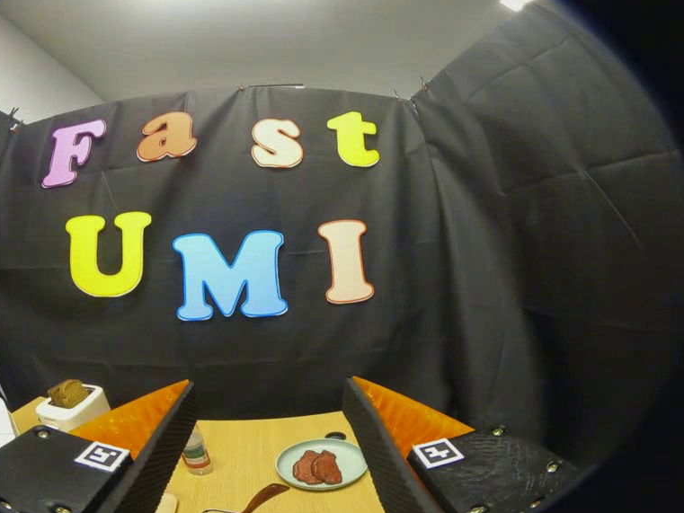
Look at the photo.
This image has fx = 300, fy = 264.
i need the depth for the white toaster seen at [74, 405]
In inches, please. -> Close to 13.5 in.
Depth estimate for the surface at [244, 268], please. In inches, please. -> It's 33.0 in away.
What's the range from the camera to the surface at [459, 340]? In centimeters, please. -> I'd estimate 84.8 cm.
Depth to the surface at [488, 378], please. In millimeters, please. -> Roughly 755 mm from the viewpoint.
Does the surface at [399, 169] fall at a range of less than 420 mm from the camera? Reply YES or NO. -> NO
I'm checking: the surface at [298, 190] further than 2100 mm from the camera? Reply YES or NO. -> NO
